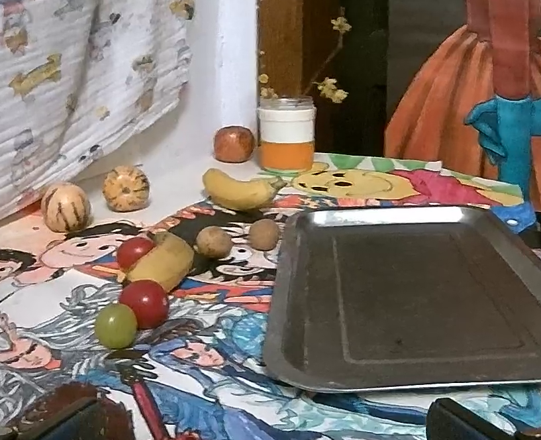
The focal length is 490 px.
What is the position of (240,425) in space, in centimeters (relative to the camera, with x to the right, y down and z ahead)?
(-1.3, 9.2, 21.0)

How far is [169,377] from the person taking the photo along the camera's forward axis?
236 mm

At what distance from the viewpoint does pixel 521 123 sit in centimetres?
85.4

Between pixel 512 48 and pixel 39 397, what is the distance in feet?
3.054

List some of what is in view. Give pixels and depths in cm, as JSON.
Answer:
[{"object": "white-and-orange jar", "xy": [287, 135], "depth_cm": 70.4}, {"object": "apple", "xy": [234, 143], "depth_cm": 77.2}, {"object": "orange dress", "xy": [526, 59], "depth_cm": 81.5}, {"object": "empty metal tray", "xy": [426, 291], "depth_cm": 34.2}, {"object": "cartoon-printed cloth", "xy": [261, 423], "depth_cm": 21.3}]

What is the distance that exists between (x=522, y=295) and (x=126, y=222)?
37.7 centimetres

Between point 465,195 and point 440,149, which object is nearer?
point 465,195

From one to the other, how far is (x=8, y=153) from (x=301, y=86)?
1.633ft

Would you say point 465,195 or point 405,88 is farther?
point 405,88

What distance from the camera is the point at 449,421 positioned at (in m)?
0.106

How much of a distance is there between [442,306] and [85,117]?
43.2 centimetres

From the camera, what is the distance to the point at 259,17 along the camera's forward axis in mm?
775

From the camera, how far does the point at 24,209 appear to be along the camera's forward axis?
0.471m

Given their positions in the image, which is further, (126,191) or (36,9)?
(126,191)

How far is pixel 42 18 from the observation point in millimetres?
434

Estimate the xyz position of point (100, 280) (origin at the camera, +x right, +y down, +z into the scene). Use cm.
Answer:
(-13.0, 4.4, 36.1)

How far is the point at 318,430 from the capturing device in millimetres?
213

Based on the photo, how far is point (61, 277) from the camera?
1.173 feet
